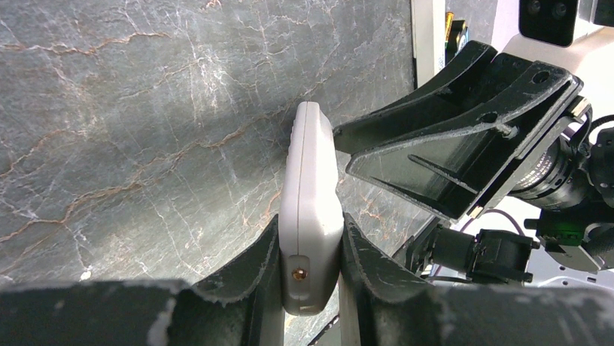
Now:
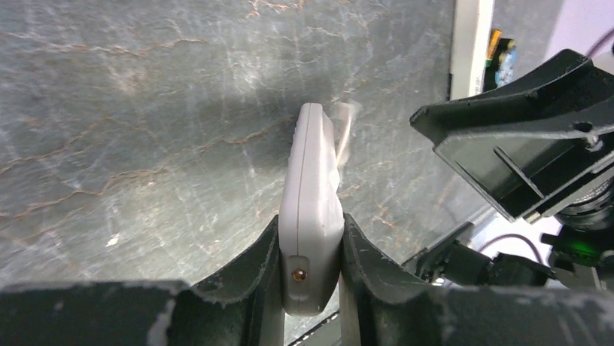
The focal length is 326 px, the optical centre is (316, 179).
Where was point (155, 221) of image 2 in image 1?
[133, 245]
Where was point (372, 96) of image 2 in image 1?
[344, 86]
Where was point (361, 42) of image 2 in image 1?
[327, 29]
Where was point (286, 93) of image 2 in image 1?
[258, 88]
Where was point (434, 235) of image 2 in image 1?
[418, 222]
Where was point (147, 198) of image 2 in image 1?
[121, 219]
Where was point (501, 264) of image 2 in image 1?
[485, 241]
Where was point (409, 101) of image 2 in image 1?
[380, 88]
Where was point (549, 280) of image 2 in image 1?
[533, 251]
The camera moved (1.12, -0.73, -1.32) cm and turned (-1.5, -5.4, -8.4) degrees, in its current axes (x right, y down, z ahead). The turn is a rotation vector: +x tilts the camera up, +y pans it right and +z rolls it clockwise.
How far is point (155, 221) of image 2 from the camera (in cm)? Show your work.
In image 1: (133, 245)
Lens distortion: small
With the camera's turn undone = (133, 245) rotated by (1.5, 5.4, 8.4) degrees = (165, 209)
Parallax in y = 209 − 221 = -12 px
Pixels from centre = 209 − 179 = 30 px
Depth = (focal length × move down − pixels from centre × move ahead) / parallax = (326 × (-0.73) − 30 × (-1.32)) / (-12) = (-237.98 − (-39.6)) / (-12) = -198.38 / (-12) = 16.5 cm
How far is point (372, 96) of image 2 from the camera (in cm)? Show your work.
In image 1: (344, 86)
Lens distortion: small
With the camera's turn undone = (344, 86) rotated by (1.5, 5.4, 8.4) degrees = (390, 83)
Parallax in x = 390 − 372 = 18 px
Pixels from centre = 390 − 316 = 74 px
Depth = (focal length × move right − pixels from centre × move ahead) / parallax = (326 × 1.12 − 74 × (-1.32)) / 18 = (365.12 − (-97.68)) / 18 = 462.8 / 18 = 25.7 cm
